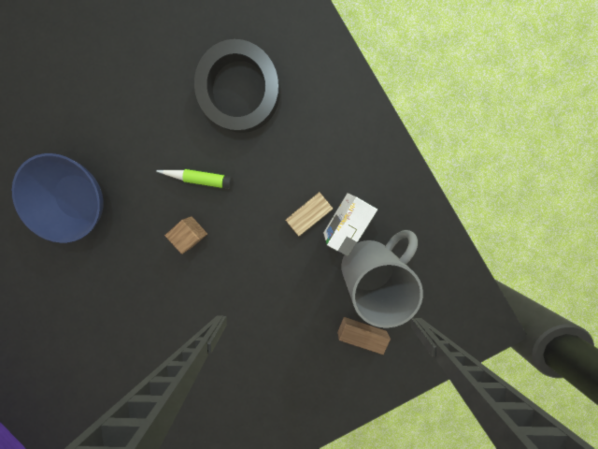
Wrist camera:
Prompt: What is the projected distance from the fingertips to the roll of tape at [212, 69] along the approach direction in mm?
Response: Looks like 239 mm.

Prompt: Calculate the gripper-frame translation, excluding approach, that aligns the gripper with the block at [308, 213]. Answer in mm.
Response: Adjust 3 mm left and 30 mm up.

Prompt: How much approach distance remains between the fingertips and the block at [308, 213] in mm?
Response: The block at [308, 213]: 246 mm.

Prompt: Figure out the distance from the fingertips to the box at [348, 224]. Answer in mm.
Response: Around 193 mm, I'd say.

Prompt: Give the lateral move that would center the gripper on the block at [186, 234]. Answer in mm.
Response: It comes to 171 mm left.

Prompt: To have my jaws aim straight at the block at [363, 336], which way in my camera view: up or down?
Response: Looks like down.

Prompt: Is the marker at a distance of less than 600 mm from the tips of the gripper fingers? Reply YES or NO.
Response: YES

